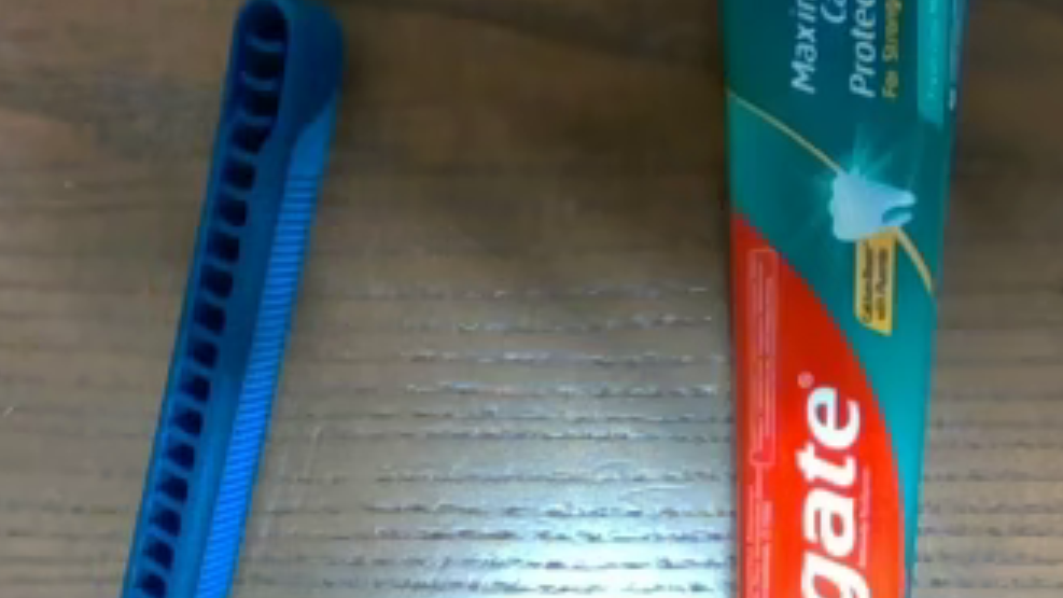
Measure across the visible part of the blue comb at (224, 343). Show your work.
Real size ~ 1.2 cm
Edge pixels: (180, 334), (281, 355)
Apparent size = sqrt((281 - 180)**2 + (355 - 334)**2) = 103 px
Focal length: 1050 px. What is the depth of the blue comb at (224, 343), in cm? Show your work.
Distance = focal length * real size / apparent size = 1050 * 1.2 / 103 = 12.2 cm
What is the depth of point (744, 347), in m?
0.124
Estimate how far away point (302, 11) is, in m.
0.117
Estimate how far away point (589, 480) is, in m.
0.140
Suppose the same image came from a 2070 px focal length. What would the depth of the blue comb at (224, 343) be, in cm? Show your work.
Distance = focal length * real size / apparent size = 2070 * 1.2 / 103 = 24.1 cm
